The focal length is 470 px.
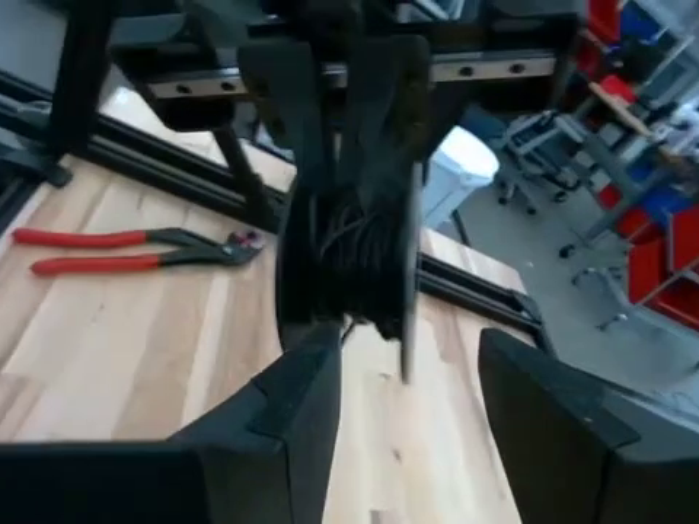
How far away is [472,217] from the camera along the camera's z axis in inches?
119.90

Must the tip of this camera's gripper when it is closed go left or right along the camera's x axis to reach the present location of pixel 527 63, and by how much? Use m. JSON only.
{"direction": "right", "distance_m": 0.055}

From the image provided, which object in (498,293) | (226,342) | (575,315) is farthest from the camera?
(575,315)

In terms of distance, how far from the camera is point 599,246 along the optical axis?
348.5 cm

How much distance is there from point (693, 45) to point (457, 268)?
5005 mm

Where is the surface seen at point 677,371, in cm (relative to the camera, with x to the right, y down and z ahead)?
(225.0, 75.3, 310.7)

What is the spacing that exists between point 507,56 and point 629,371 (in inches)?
122.15

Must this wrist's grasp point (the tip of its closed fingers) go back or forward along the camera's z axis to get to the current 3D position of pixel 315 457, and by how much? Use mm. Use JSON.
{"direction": "back", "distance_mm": 31}

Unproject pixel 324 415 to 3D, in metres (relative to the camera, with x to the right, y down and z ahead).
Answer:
(-0.004, 0.027, 0.083)

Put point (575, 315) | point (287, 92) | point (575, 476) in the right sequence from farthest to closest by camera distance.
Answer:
1. point (575, 315)
2. point (287, 92)
3. point (575, 476)

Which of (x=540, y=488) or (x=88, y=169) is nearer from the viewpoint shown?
(x=540, y=488)

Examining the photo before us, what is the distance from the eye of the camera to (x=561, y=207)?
13.701 ft

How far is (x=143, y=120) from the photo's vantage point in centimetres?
62.4

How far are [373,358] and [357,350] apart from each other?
2.2cm

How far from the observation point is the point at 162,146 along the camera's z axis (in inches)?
23.15

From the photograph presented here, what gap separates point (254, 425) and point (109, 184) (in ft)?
1.776

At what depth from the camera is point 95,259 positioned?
0.439m

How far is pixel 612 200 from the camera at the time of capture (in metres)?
3.411

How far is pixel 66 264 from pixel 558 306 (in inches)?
111.81

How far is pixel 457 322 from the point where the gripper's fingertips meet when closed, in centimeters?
61.4

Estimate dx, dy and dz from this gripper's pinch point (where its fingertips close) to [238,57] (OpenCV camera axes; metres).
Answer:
(-0.056, -0.094, 0.066)

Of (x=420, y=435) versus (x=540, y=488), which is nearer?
(x=540, y=488)

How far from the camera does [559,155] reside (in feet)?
11.598

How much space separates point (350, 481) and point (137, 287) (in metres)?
0.270

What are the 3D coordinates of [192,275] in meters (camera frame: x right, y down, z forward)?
(-0.163, 0.015, 0.501)

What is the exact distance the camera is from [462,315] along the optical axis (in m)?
0.720

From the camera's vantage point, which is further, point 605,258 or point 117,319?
point 605,258
